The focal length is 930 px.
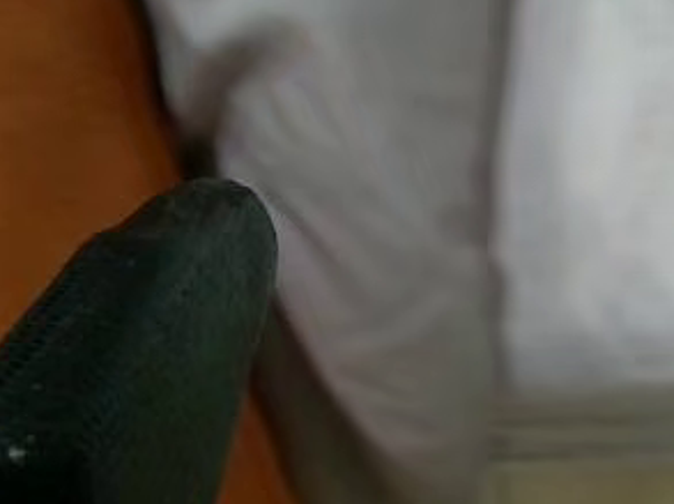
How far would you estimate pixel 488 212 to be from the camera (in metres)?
0.226

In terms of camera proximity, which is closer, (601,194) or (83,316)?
(83,316)

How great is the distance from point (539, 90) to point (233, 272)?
0.143m

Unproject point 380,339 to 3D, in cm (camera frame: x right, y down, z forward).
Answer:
(1.1, 2.1, 22.8)

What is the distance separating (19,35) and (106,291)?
0.546 ft

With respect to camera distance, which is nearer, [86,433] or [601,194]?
[86,433]

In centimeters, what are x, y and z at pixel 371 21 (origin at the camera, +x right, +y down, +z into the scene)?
(0.8, -5.3, 21.0)

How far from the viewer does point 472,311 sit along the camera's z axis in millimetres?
231

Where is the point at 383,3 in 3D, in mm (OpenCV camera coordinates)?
(11, -57, 209)

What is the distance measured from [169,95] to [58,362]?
0.176 meters

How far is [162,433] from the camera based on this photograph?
7.4 centimetres

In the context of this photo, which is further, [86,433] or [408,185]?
[408,185]

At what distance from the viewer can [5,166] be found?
21.3 cm

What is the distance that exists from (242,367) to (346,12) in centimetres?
13.1

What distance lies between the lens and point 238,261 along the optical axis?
9.4cm

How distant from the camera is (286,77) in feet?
0.708

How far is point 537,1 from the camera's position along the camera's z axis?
217mm

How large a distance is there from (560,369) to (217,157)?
0.332 ft

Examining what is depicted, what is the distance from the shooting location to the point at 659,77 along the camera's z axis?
196mm

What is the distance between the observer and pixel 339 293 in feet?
0.739

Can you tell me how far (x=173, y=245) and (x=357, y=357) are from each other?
0.149 metres
